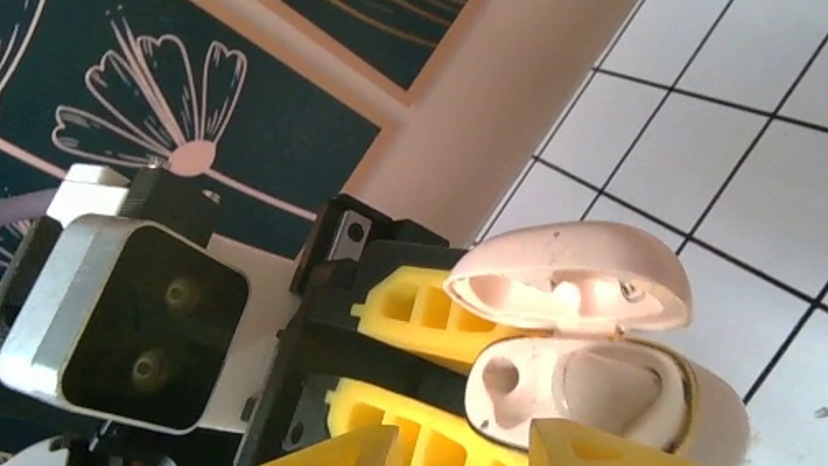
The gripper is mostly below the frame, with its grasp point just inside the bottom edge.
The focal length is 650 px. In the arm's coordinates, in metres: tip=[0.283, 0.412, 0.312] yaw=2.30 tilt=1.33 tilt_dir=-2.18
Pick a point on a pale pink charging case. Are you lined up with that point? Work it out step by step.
Pale pink charging case: at (647, 397)
Spot straight below the gripper: below the image
Error right in the image ≈ 0.016 m
Error up in the image ≈ 0.014 m
Image right, in the arm's axes = (cos(yaw), sin(yaw)) = (cos(2.30), sin(2.30)) = (-0.666, 0.746)
Image up, in the arm's axes = (-sin(yaw), cos(yaw)) = (-0.746, -0.666)
Move = error right × image right + error up × image up = 0.016 × (-0.666, 0.746) + 0.014 × (-0.746, -0.666) = (-0.021, 0.003) m
Goal = tip + move = (0.283, 0.412) + (-0.021, 0.003) = (0.262, 0.415) m
Distance to move = √((-0.021)² + 0.003²) = 0.021 m
Lined up (within 0.02 m)? 0.021 ≥ 0.02, so no
